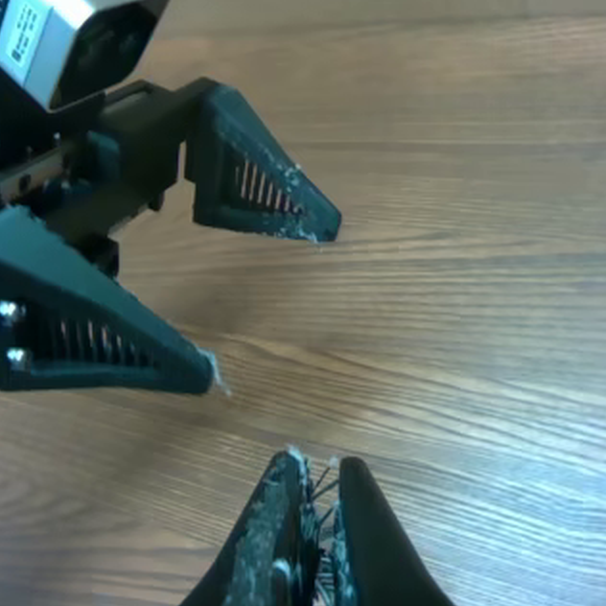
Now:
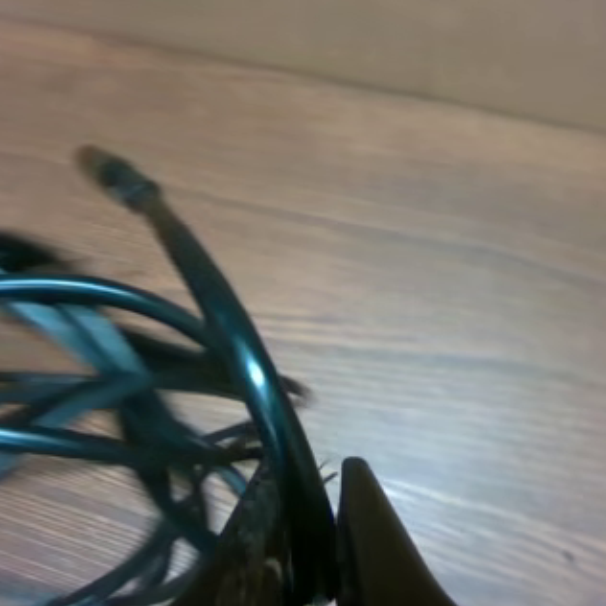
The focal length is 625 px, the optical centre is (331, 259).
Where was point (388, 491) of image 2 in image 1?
[513, 393]
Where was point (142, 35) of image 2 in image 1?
[251, 21]
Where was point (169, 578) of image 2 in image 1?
hidden
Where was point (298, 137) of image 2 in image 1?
[399, 77]
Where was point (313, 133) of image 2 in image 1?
[413, 71]
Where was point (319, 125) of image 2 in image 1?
[419, 63]
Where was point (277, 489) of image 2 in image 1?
on the gripper
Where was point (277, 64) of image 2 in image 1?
[373, 18]
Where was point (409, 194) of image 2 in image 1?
[516, 107]
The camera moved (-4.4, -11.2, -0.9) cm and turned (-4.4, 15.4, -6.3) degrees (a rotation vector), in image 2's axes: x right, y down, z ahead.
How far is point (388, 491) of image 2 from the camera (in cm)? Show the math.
In image 1: (513, 393)
Lens distortion: small
With the camera's turn undone = (513, 393) rotated by (4.4, -15.4, 6.3) degrees = (327, 348)
Parallax in y = 348 - 491 = -143 px
Pixels from centre = 348 - 259 = 89 px
Depth = (focal length * move down - pixels from centre * move ahead) / parallax = (625 * (-11.2) - 89 * (-0.9)) / (-143) = (-7000 - (-80.1)) / (-143) = -6919.9 / (-143) = 48.4 cm
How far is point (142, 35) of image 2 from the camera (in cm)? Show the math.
In image 1: (251, 21)
Lens distortion: small
With the camera's turn undone = (251, 21) rotated by (4.4, -15.4, 6.3) degrees = (97, -73)
Parallax in y = -73 - 35 = -108 px
Pixels from centre = -73 - 259 = -332 px
Depth = (focal length * move down - pixels from centre * move ahead) / parallax = (625 * (-11.2) - (-332) * (-0.9)) / (-108) = (-7000 - 298.8) / (-108) = -7298.8 / (-108) = 67.6 cm
